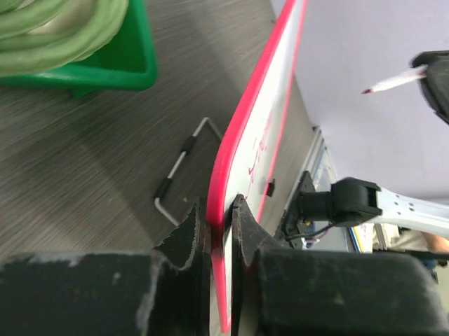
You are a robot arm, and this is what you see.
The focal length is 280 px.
How far apart sideways are the gripper tips and the marker, and in what direction? -> right: 6.6 inches
